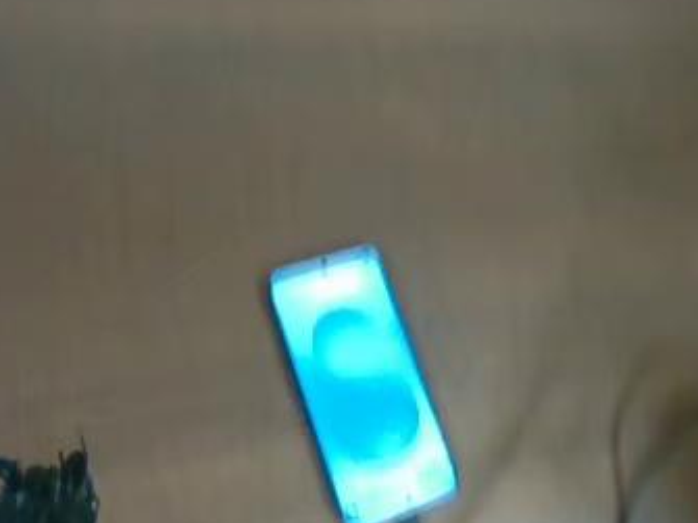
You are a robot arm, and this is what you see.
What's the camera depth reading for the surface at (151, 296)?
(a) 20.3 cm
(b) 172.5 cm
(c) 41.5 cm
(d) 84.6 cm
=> c
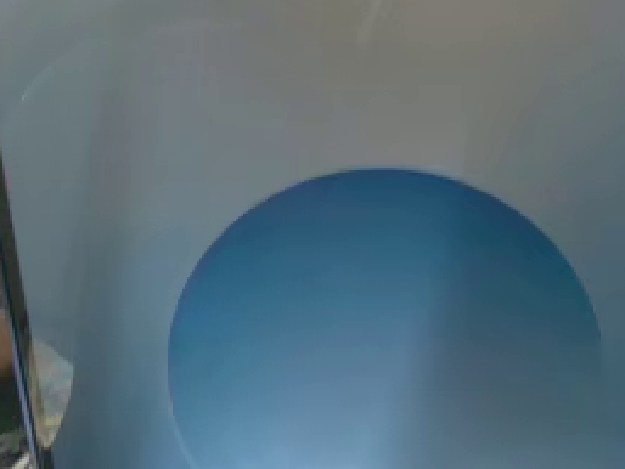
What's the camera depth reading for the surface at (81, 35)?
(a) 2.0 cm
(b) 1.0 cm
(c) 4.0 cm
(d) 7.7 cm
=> d
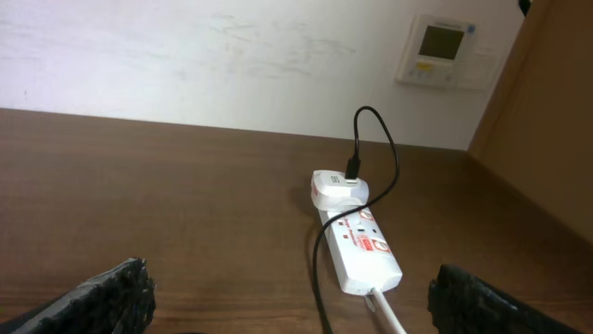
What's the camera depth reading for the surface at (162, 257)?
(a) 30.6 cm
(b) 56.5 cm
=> a
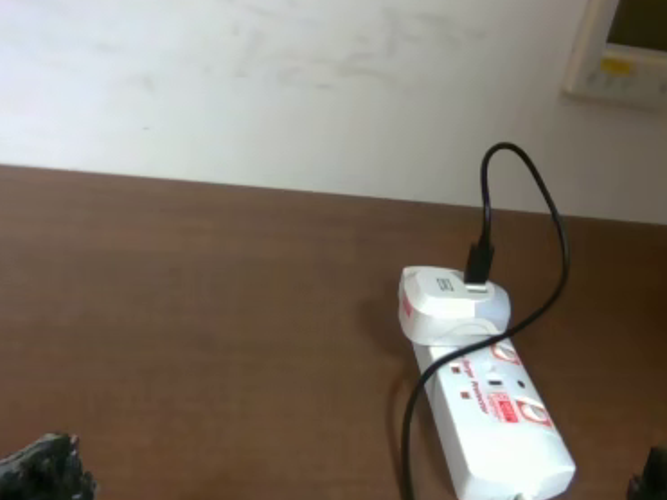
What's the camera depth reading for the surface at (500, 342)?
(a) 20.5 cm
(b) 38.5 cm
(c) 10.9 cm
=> b
